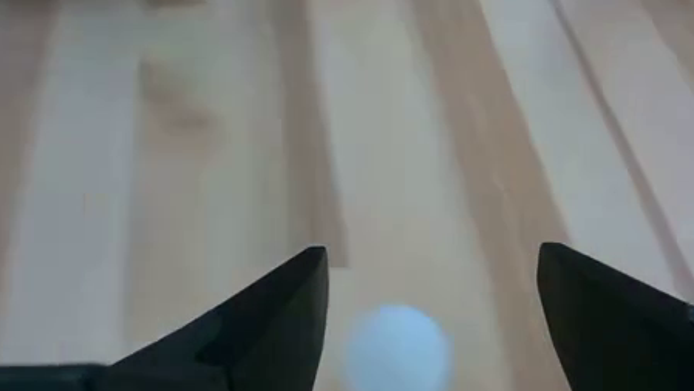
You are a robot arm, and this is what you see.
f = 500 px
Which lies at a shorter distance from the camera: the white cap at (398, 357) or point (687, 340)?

Point (687, 340)

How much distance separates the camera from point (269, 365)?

7.2 cm

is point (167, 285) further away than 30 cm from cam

No

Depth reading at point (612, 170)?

21.5 cm

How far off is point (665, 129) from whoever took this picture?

22.3 cm

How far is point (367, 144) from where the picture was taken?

22.8 cm

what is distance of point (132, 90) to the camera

25.0 cm

